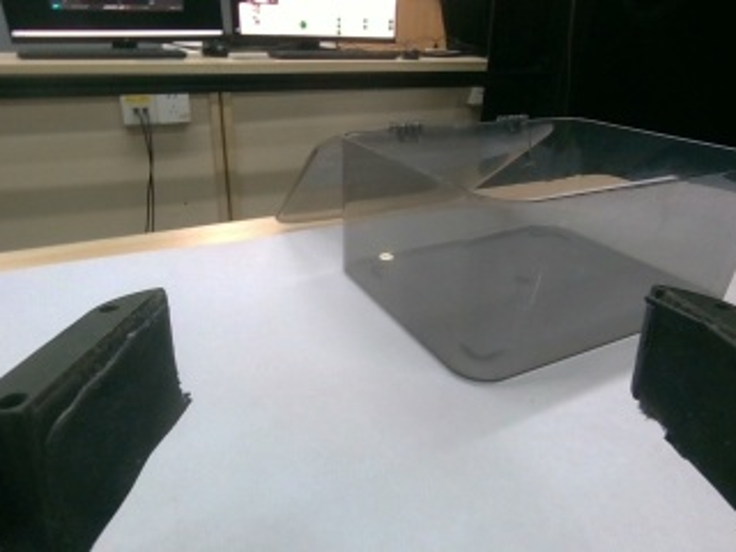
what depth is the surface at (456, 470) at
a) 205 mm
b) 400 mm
a) 205 mm

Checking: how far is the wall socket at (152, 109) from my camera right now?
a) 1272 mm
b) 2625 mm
a) 1272 mm

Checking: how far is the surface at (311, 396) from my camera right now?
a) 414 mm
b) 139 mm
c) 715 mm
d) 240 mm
d) 240 mm

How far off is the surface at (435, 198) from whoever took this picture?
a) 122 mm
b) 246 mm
b) 246 mm

